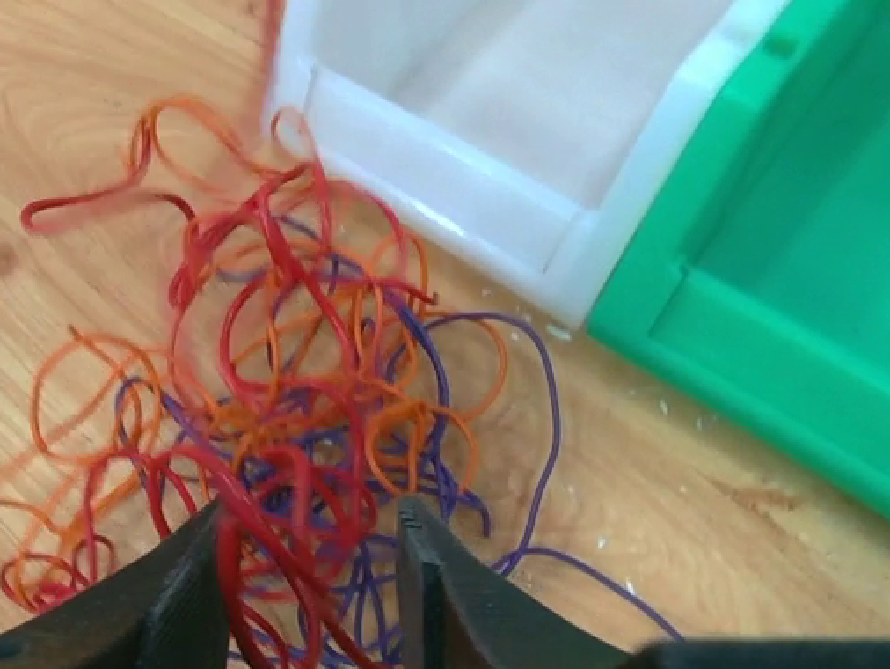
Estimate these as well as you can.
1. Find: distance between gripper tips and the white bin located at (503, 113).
The white bin is located 18.1 cm from the end effector's fingertips.
